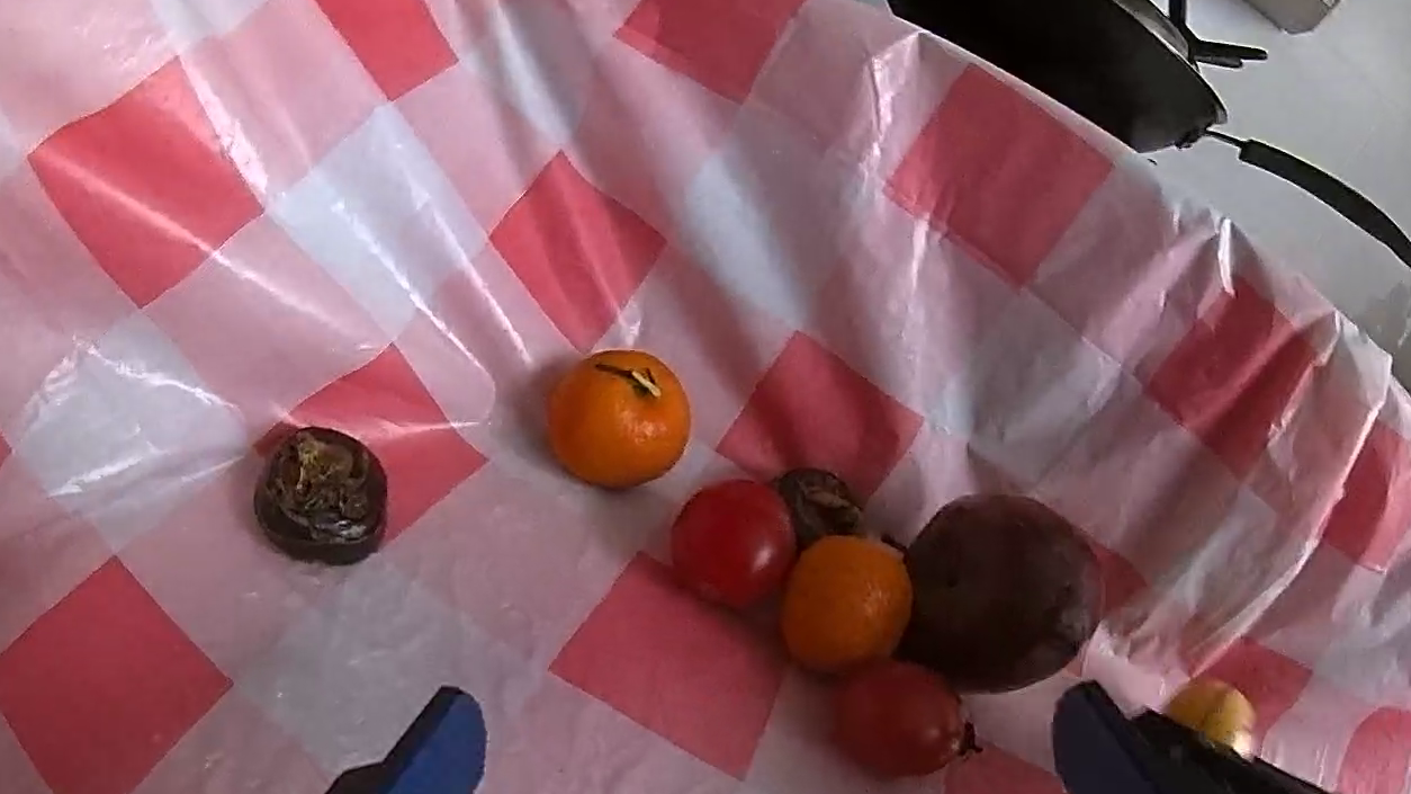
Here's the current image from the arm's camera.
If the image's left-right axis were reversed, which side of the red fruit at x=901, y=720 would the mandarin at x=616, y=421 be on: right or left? right
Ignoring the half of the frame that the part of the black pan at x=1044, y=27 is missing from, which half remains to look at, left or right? right
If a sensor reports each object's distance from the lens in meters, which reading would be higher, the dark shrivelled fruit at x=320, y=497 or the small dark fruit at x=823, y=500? the small dark fruit
